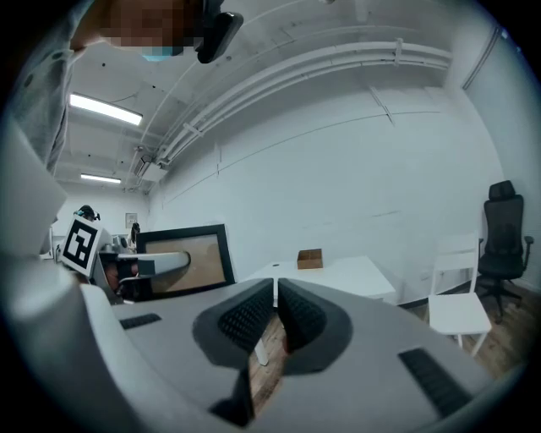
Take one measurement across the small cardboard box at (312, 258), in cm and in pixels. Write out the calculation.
Real span ≈ 20.8 cm
Edge pixels: (296, 260), (322, 258)
Span in pixels = √((322 - 296)² + (260 - 258)²) = 26 px
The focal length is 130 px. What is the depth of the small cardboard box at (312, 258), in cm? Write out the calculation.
Depth = focal length · real span / span in pixels = 130 · 20.8 / 26 = 104.0 cm
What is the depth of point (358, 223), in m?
1.119
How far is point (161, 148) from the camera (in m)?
2.151
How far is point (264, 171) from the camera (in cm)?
160.9
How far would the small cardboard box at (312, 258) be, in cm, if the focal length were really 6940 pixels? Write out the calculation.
Depth = focal length · real span / span in pixels = 6940 · 20.8 / 26 = 5552.0 cm
